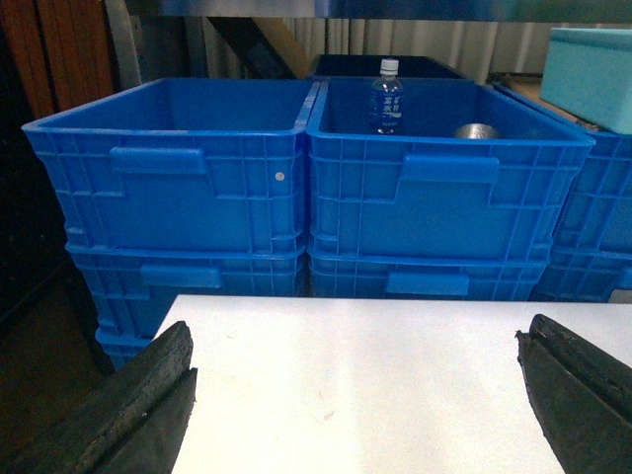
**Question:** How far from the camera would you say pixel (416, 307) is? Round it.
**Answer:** approximately 51 centimetres

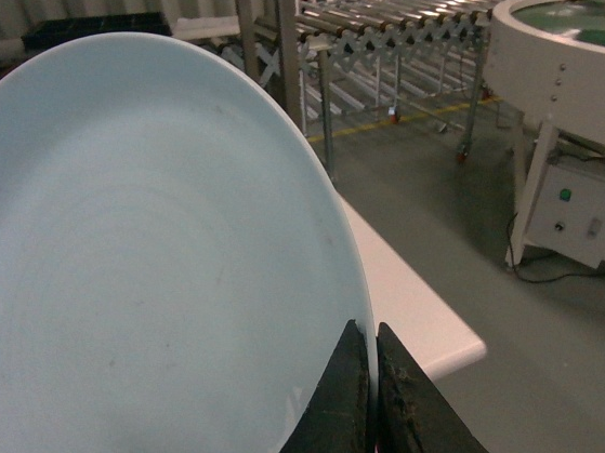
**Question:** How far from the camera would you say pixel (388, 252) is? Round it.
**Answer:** approximately 58 centimetres

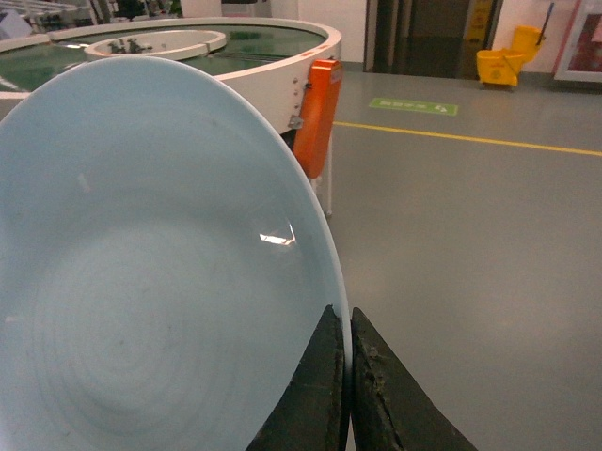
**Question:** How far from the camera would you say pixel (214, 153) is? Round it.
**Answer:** approximately 12 centimetres

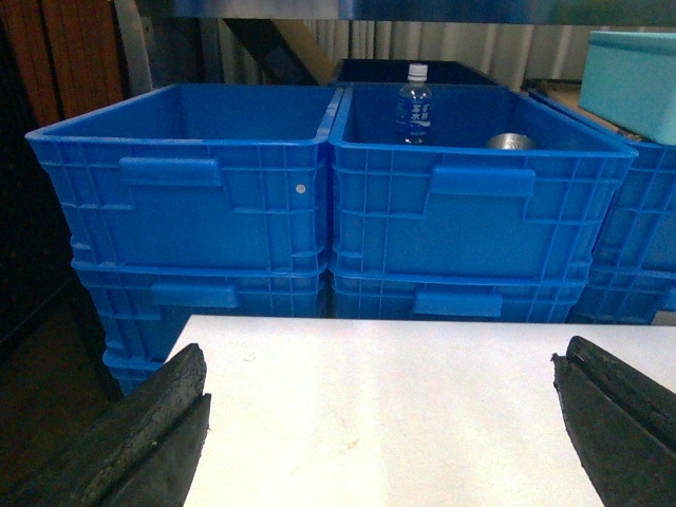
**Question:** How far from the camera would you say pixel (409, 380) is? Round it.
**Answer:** approximately 44 centimetres

